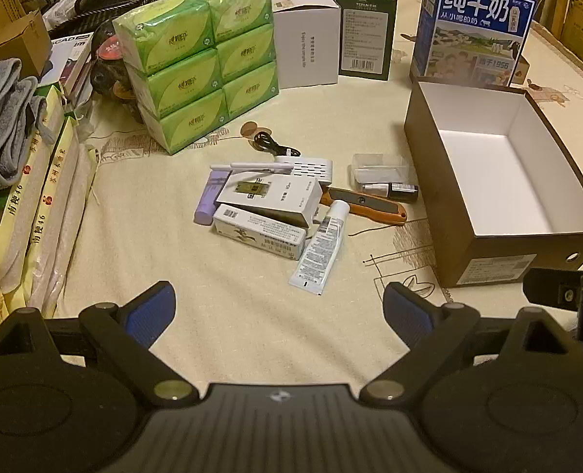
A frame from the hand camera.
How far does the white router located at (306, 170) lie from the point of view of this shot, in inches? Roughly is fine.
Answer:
20
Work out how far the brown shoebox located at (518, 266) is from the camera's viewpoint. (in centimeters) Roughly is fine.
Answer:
41
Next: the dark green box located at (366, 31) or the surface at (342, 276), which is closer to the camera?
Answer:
surface at (342, 276)
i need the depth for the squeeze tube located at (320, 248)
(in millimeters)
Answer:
492
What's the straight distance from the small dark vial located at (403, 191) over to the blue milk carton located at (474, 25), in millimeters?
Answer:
392
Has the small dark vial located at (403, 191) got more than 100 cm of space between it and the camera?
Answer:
Nope
